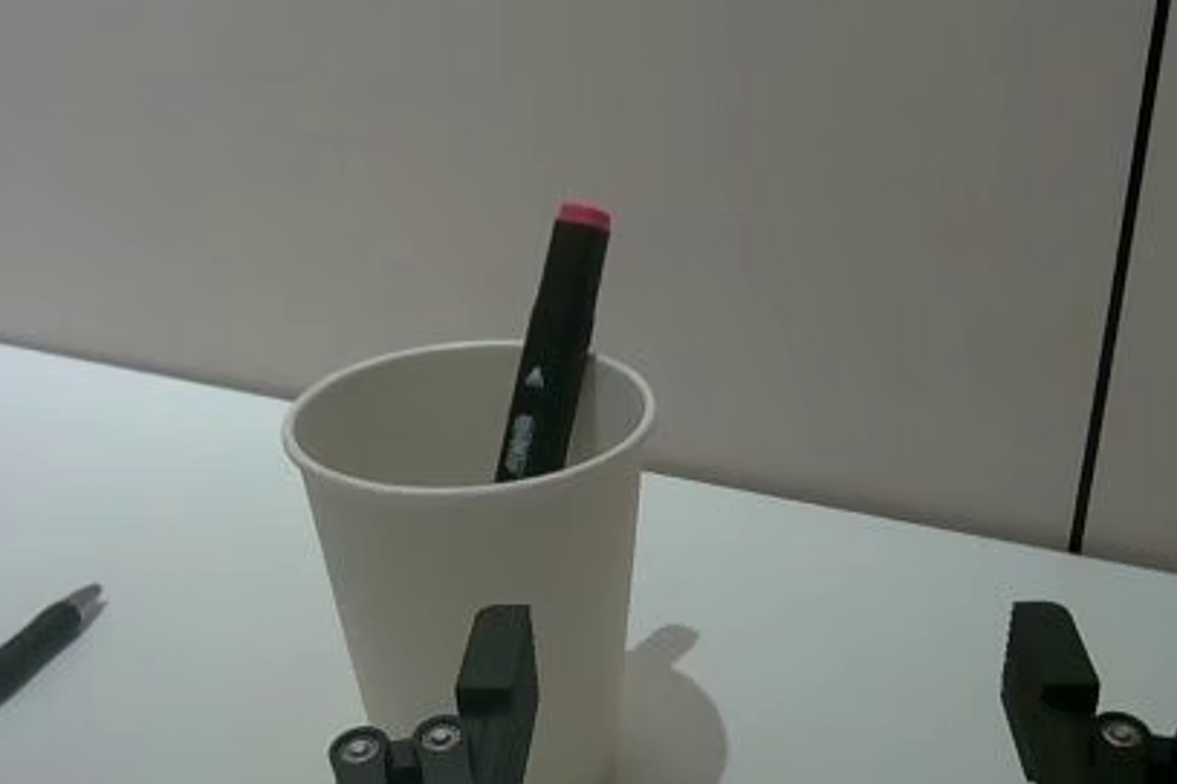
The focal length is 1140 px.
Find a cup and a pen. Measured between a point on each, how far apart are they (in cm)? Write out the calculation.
Cup: pixel (394, 438), depth ≈ 30.4 cm
Pen: pixel (556, 351), depth ≈ 29.4 cm
Difference across the image ≈ 5.0 cm
Depth difference = 30.4 - 29.4 = 1.0 cm
Total distance = sqrt(difference across the image^2 + depth difference^2) = sqrt(5.0^2 + 1.0^2) = 5.1 cm
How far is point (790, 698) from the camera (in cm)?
35.2
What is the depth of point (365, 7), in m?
0.46
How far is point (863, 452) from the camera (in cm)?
45.7
